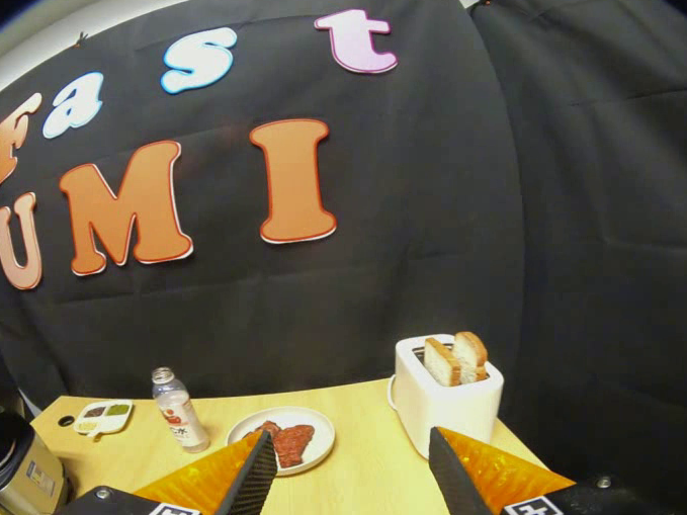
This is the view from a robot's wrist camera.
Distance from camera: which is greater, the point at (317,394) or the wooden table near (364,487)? point at (317,394)
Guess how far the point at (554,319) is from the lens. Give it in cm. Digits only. 65.7
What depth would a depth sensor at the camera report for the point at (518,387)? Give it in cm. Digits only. 75.0
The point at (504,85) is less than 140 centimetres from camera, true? Yes.
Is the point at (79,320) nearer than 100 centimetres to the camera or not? Yes.
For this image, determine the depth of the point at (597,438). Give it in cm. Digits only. 47.8
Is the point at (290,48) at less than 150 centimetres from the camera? Yes.
